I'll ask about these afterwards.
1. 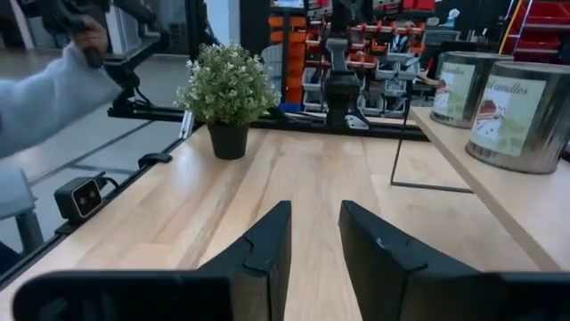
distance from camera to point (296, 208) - 0.45 m
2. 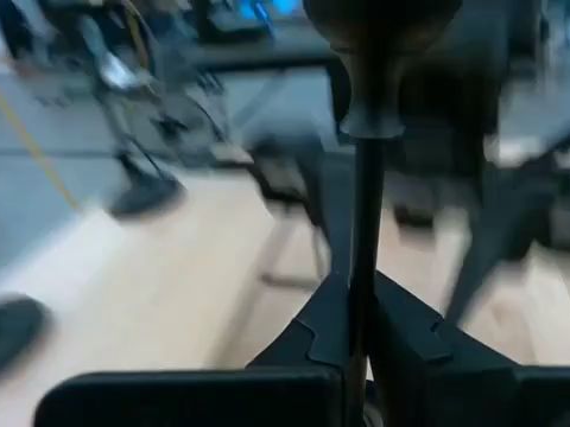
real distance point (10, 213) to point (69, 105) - 2.22 m
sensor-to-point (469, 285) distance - 0.13 m
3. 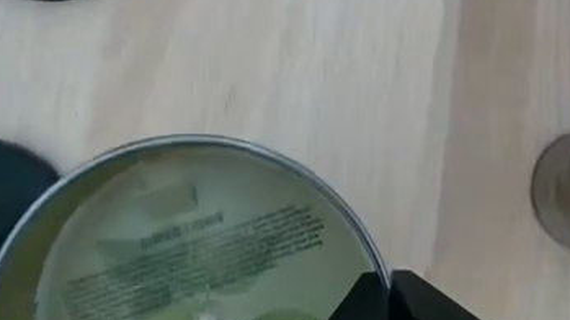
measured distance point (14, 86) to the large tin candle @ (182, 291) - 0.12 m
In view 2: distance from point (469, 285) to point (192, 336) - 0.16 m
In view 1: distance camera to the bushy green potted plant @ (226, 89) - 0.50 m
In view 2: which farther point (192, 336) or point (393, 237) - Point (393, 237)
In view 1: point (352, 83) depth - 0.70 m
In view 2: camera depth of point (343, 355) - 0.06 m
